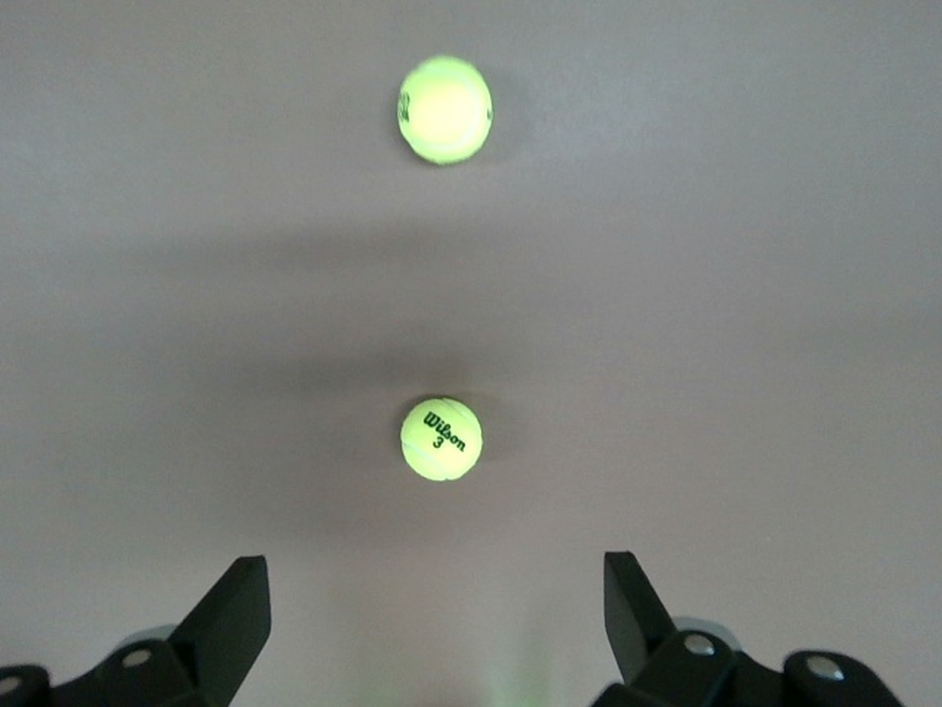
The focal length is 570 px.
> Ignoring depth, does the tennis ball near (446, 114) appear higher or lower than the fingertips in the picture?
higher
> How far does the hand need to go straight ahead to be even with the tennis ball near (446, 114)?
23.7 centimetres
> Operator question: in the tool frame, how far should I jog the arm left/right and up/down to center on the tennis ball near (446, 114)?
left by 0.5 centimetres, then up by 19.4 centimetres
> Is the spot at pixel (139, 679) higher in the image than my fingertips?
no
